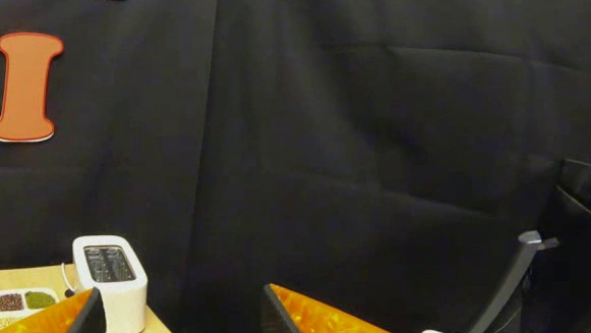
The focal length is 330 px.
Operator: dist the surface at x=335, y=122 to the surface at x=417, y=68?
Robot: The distance is about 234 millimeters.
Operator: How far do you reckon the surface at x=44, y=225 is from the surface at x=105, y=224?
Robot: Just about 174 millimeters.
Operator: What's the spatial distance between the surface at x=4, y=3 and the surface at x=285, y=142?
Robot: Roughly 775 millimeters in a straight line.
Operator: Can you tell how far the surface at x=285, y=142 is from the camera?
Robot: Approximately 812 millimeters.
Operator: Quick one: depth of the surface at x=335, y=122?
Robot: Approximately 735 millimeters.
